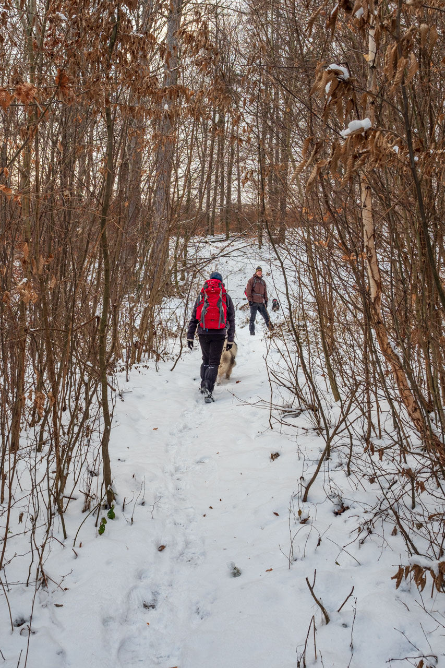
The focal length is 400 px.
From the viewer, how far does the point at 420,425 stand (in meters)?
2.73

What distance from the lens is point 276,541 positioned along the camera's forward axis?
10.3 feet

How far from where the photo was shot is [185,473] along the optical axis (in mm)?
4395

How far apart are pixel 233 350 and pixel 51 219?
4914mm

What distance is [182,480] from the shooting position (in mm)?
4250

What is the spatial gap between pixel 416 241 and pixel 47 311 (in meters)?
2.66

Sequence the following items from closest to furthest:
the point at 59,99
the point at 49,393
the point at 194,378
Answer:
the point at 59,99
the point at 49,393
the point at 194,378

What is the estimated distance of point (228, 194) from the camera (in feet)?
62.7

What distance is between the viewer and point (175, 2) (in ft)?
21.9

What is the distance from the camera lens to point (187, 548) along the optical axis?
322 centimetres

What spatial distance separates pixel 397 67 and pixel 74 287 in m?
2.30

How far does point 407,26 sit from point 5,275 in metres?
3.42

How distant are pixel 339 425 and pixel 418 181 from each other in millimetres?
1991

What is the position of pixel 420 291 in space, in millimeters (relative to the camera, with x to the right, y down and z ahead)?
(1429, -303, 2910)

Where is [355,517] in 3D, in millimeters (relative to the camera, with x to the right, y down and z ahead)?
(1067, 1477, 3250)

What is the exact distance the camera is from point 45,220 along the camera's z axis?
10.9ft

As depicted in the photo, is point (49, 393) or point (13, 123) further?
point (13, 123)

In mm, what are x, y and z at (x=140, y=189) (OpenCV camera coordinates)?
(-1411, -2485, 6953)

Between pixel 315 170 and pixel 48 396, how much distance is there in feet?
6.77

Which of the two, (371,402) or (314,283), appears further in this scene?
(314,283)

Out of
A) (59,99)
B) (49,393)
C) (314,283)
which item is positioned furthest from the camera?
(314,283)

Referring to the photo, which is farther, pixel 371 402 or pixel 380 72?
pixel 371 402

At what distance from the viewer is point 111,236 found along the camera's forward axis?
17.2 feet
